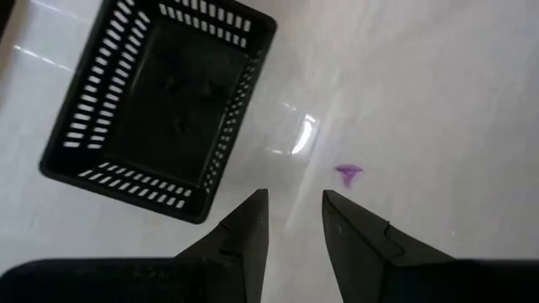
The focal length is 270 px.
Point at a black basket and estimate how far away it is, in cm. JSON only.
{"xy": [146, 127], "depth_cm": 23.0}
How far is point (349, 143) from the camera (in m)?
0.261
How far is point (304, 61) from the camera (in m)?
0.252
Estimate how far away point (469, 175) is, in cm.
27.9
